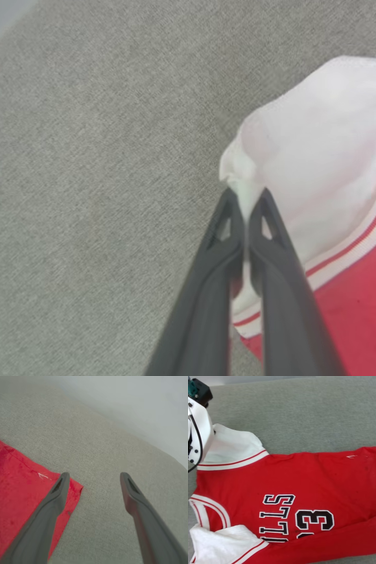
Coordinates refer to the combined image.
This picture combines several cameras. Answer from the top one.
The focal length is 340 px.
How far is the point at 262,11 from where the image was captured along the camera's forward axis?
19.2 centimetres

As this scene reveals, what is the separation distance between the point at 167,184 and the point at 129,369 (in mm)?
107

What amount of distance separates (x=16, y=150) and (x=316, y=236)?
191 millimetres

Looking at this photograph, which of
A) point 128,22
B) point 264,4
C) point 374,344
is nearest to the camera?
point 374,344

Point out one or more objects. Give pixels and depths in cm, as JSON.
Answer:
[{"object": "white sleeve", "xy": [330, 141], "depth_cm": 16.7}]

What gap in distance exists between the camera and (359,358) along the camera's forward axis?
16.8 centimetres

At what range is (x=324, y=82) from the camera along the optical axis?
166 mm

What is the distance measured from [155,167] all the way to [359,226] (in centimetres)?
12.0

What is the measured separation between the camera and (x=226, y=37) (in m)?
0.197

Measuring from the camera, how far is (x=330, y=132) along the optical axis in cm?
16.7

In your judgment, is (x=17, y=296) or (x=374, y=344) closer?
(x=374, y=344)

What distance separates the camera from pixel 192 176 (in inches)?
7.80

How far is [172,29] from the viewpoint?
0.685 feet

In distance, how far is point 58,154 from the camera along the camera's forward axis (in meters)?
0.225

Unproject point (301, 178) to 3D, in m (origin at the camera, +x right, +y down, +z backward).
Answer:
(0.059, -0.005, -0.170)

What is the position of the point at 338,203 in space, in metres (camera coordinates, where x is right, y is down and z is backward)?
(0.079, 0.008, -0.168)

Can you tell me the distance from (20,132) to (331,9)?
206 mm

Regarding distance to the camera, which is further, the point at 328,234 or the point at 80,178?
the point at 80,178
